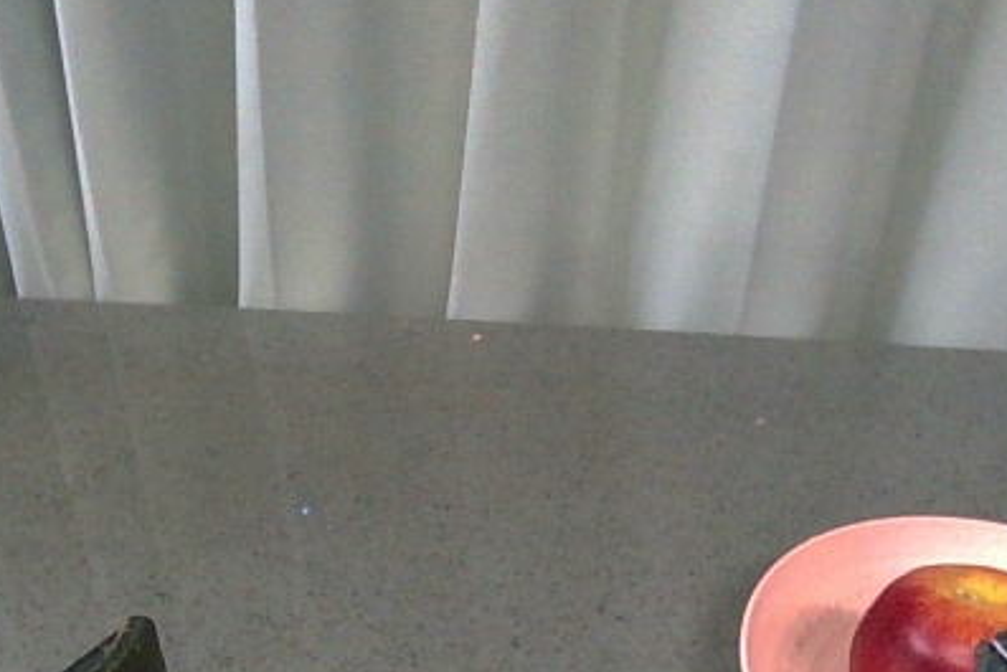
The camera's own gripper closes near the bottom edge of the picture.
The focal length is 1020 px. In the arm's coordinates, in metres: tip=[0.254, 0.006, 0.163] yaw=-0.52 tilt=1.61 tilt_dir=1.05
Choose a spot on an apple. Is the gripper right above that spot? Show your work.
Apple: at (942, 660)
Spot straight below the gripper: below the image
Gap right in the image ≈ 0.163 m
Gap up in the image ≈ 0.197 m
Image right, in the arm's axes = (cos(yaw), sin(yaw)) = (cos(-0.52), sin(-0.52)) = (0.868, -0.497)
Image up, in the arm's axes = (-sin(yaw), cos(yaw)) = (0.497, 0.868)
Move = gap right · image right + gap up · image up = 0.163 · (0.868, -0.497) + 0.197 · (0.497, 0.868) = (0.239, 0.090) m
Goal = tip + move = (0.254, 0.006) + (0.239, 0.090) = (0.493, 0.096) m
Length of the move = √(0.239² + 0.090²) = 0.255 m
Lined up (within 0.02 m)? 0.255 ≥ 0.02, so no
